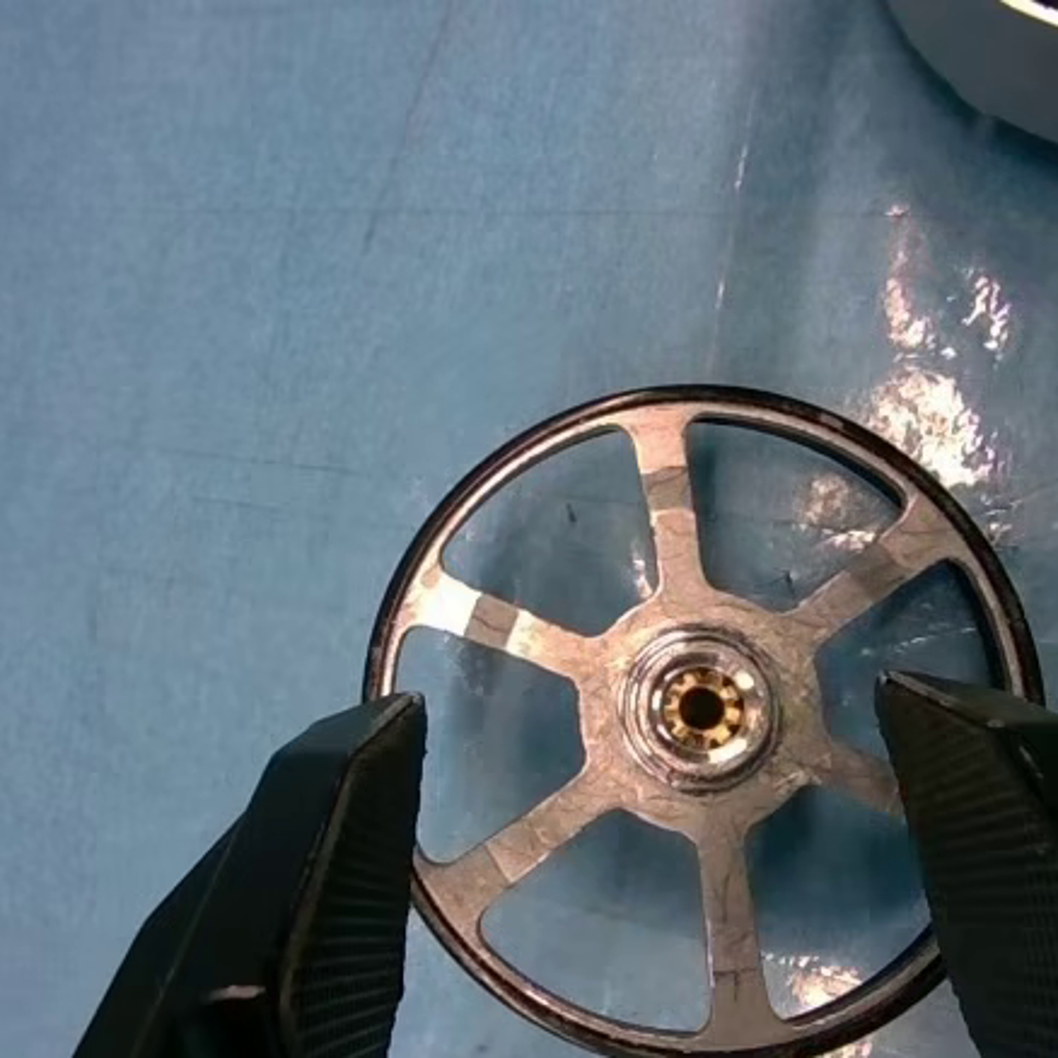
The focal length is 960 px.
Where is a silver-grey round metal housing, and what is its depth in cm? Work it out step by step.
Position in the image: (708, 791)
Edges: (572, 1038), (800, 403)
Size in pixels = √((800 − 572)² + (1038 − 403)²) = 675 px
Physical size ≈ 8.1 cm
Distance from the camera = focal length × physical size / size in pixels = 960 × 8.1 / 675 = 11.5 cm
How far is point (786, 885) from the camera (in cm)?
13.1
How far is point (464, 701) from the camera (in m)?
0.152
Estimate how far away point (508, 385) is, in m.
0.153
